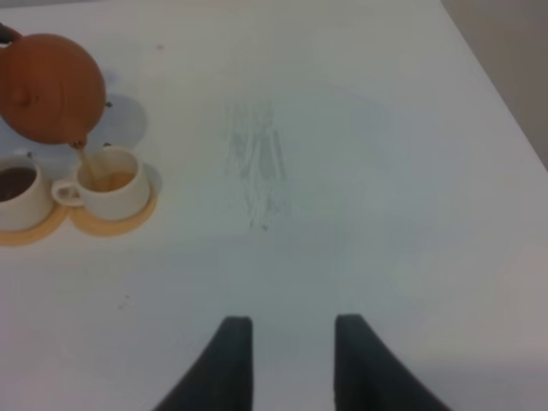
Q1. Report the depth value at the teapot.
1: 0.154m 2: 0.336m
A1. 2

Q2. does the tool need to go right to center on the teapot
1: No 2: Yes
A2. 1

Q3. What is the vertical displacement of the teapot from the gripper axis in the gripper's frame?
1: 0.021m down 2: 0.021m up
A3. 2

